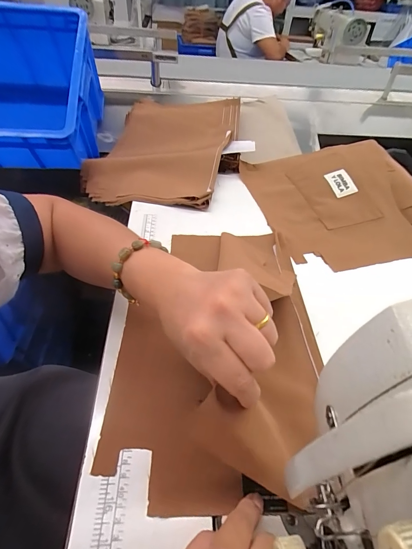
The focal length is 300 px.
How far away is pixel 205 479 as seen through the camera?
10.12 inches

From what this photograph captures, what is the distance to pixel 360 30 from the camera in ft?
4.691

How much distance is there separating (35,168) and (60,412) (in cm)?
48.9

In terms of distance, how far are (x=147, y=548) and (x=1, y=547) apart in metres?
0.191

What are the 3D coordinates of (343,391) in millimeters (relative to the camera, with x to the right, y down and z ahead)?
(70, 59, 151)

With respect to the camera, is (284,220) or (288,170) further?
(288,170)

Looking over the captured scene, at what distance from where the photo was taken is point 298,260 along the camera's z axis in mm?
464

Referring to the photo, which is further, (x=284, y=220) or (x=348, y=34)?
(x=348, y=34)

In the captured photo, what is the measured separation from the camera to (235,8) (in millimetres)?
1640

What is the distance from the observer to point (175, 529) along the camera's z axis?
0.768 feet

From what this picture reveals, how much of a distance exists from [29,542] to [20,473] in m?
0.067

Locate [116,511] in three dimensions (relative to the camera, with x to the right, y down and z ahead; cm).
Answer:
(-7.2, 19.1, 24.0)

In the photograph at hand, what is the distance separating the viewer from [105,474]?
0.257 meters

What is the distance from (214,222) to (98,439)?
0.368 m

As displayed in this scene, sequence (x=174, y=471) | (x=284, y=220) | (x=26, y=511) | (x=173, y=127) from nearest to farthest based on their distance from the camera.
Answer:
(x=174, y=471)
(x=26, y=511)
(x=284, y=220)
(x=173, y=127)

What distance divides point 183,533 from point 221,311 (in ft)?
0.598

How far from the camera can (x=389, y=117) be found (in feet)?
2.953

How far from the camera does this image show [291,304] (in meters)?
0.392

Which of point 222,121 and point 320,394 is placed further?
point 222,121

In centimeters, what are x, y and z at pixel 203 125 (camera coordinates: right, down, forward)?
(-0.7, -38.5, 76.8)

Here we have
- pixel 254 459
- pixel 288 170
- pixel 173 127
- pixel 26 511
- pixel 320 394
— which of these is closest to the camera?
pixel 320 394

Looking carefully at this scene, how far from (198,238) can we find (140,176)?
8.34 inches

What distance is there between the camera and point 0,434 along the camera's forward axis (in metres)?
0.338
